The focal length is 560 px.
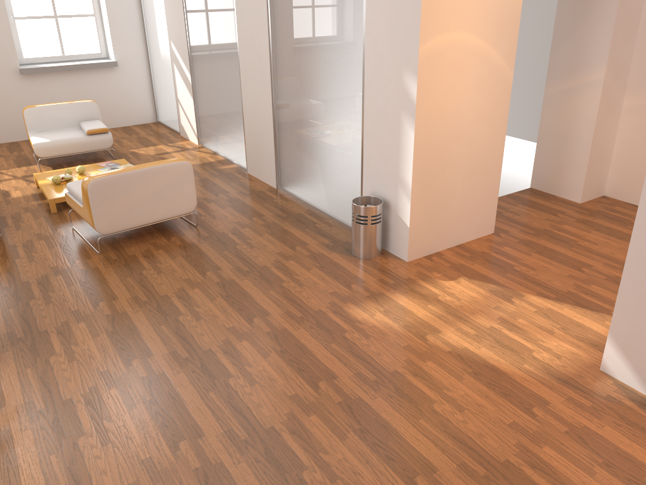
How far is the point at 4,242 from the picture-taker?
4.91 m

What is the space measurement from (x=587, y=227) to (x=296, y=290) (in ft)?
9.13

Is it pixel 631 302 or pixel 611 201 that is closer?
pixel 631 302

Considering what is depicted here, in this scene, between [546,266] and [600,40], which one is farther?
[600,40]

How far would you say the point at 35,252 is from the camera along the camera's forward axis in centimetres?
470

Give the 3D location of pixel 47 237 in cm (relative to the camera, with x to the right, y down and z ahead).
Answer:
(-246, -5, 499)

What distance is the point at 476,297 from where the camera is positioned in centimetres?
393

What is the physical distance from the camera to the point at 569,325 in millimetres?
3591

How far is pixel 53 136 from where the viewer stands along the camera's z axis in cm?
692

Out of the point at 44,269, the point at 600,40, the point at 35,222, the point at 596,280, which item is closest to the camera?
the point at 596,280

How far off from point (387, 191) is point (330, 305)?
112cm

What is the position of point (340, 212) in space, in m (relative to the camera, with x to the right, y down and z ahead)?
(0.16, -0.28, 5.14)

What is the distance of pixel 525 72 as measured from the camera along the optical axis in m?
7.56

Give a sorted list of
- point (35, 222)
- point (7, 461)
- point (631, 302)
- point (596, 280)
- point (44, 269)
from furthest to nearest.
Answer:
point (35, 222)
point (44, 269)
point (596, 280)
point (631, 302)
point (7, 461)

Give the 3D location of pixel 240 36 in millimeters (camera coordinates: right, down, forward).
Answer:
(-871, -2179, 5919)

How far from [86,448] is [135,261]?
2.04m

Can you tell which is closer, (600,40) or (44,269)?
(44,269)

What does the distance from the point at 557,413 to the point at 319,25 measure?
3.49 meters

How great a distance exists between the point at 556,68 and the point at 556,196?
1.26 metres

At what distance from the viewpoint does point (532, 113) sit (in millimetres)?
7615

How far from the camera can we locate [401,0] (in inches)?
149

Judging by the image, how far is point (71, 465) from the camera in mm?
2601

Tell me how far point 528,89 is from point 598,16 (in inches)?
104
